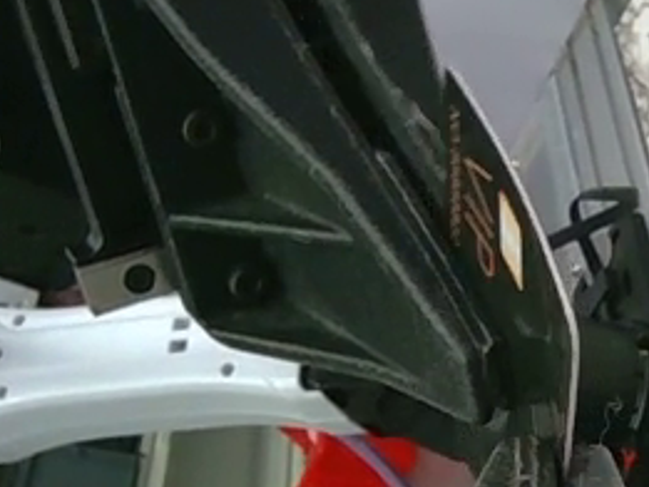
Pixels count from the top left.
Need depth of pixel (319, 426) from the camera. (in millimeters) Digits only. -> 475
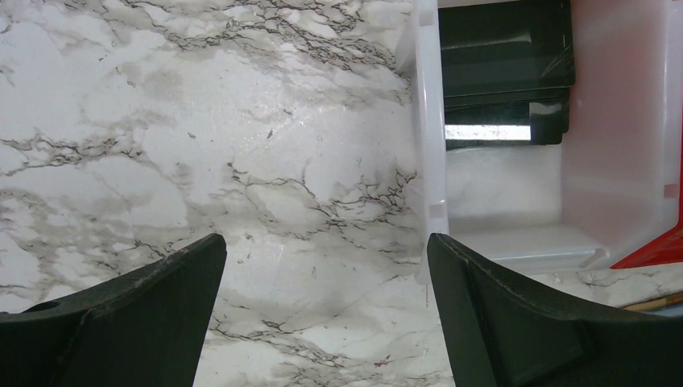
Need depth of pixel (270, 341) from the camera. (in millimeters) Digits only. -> 264
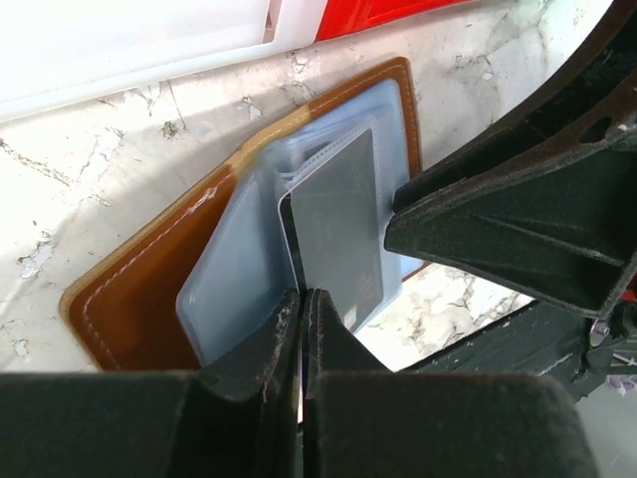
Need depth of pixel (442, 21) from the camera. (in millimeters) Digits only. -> 190
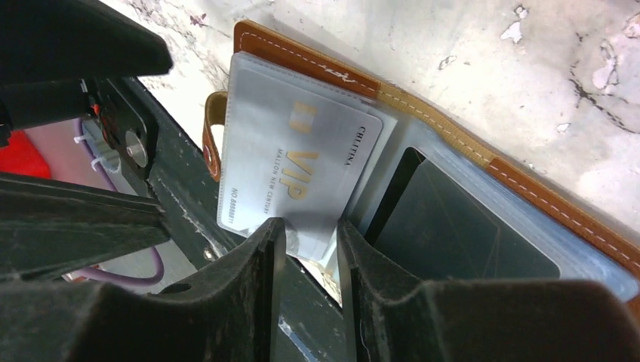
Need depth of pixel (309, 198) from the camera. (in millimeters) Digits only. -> 139
